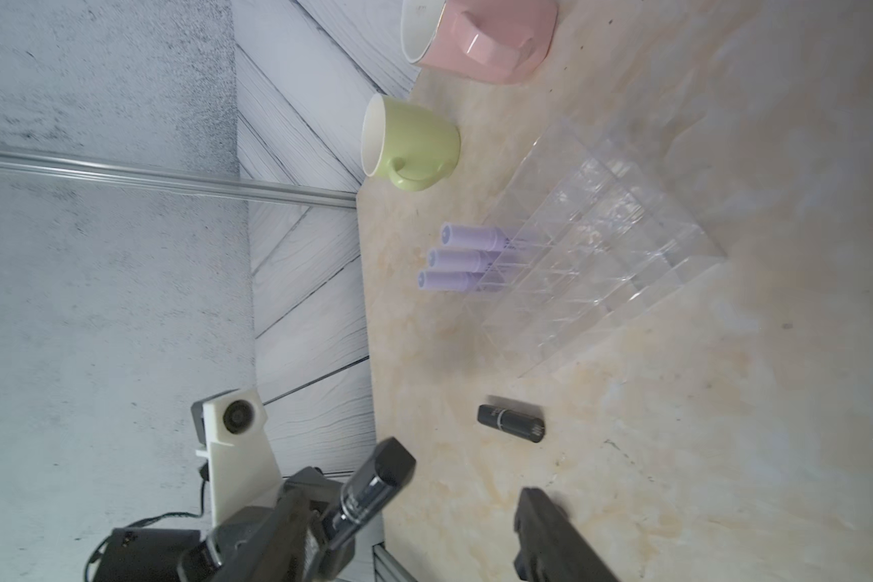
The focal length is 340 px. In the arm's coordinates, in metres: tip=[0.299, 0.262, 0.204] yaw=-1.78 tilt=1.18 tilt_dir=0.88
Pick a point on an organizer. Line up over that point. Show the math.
Organizer: at (606, 246)
Spot straight below the gripper: (749, 408)
Offset right in the picture: about -0.076 m
Offset up in the picture: about 0.085 m
Picture right, in the arm's axes = (cos(yaw), sin(yaw)) = (cos(-1.78), sin(-1.78)) = (-0.208, -0.978)
Picture up, in the arm's axes = (-sin(yaw), cos(yaw)) = (0.978, -0.208)
Move = offset right * picture right + offset up * picture up = -0.076 * (-0.208, -0.978) + 0.085 * (0.978, -0.208) = (0.099, 0.057) m
Target = tip + move = (0.299, 0.262) + (0.099, 0.057) = (0.398, 0.319) m
Length of the move = sqrt(0.099^2 + 0.057^2) = 0.114 m
Already lined up (within 0.02 m)? 0.114 >= 0.02, so no
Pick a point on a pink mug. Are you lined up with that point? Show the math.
Pink mug: at (478, 27)
Spot straight below the gripper: (749, 408)
Offset right in the picture: about -0.114 m
Offset up in the picture: about 0.226 m
Picture right, in the arm's axes = (cos(yaw), sin(yaw)) = (cos(-1.78), sin(-1.78)) = (-0.208, -0.978)
Picture up, in the arm's axes = (-sin(yaw), cos(yaw)) = (0.978, -0.208)
Move = offset right * picture right + offset up * picture up = -0.114 * (-0.208, -0.978) + 0.226 * (0.978, -0.208) = (0.245, 0.064) m
Target = tip + move = (0.299, 0.262) + (0.245, 0.064) = (0.544, 0.326) m
Length of the move = sqrt(0.245^2 + 0.064^2) = 0.253 m
Lined up (within 0.02 m)? 0.253 >= 0.02, so no
